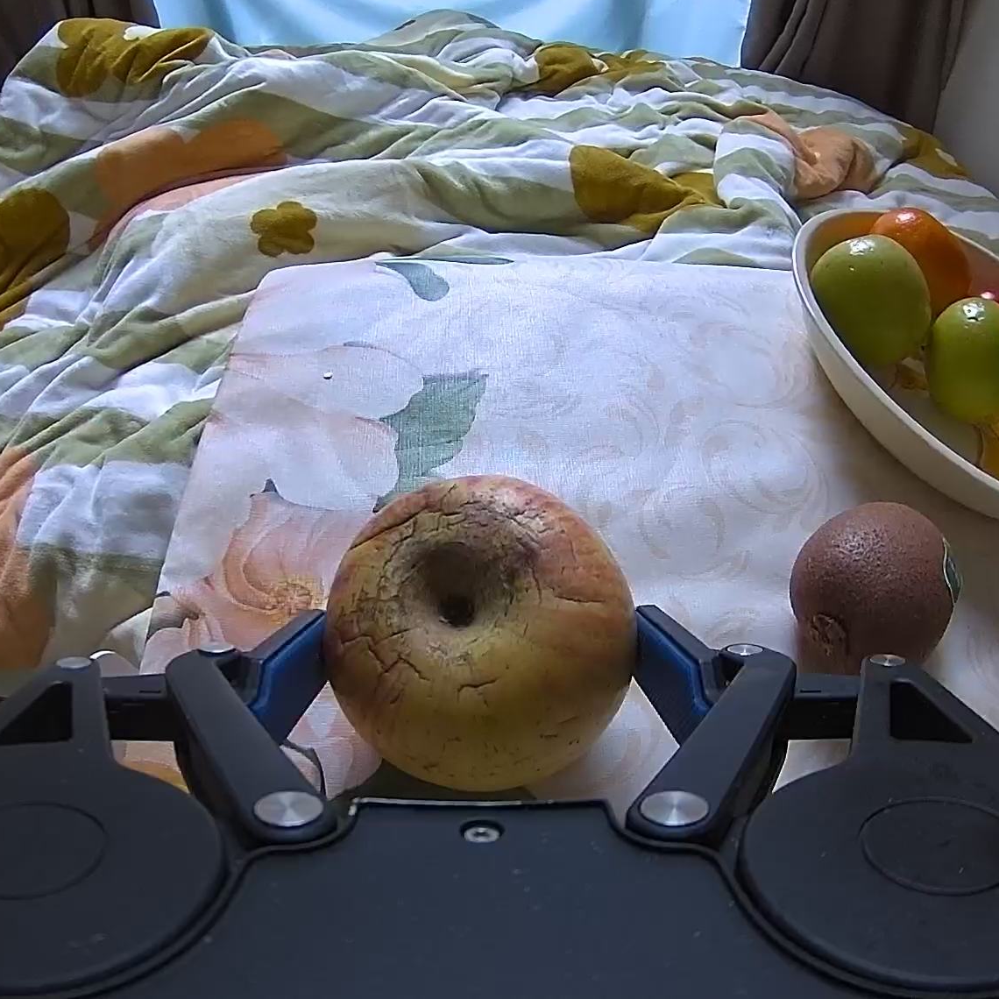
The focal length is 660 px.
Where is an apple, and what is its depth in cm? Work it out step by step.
Pixel: (478, 612)
Edge pixels: (355, 540), (602, 729)
Span in the image = sqrt((602 - 355)^2 + (729 - 540)^2) = 311 px
Actual span: about 6.3 cm
Depth = focal length * actual span / span in the image = 660 * 6.3 / 311 = 13.4 cm
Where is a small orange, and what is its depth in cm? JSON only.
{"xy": [936, 249], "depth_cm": 23.6}
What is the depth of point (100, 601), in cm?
40.4
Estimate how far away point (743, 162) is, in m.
0.643
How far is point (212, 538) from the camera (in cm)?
19.9
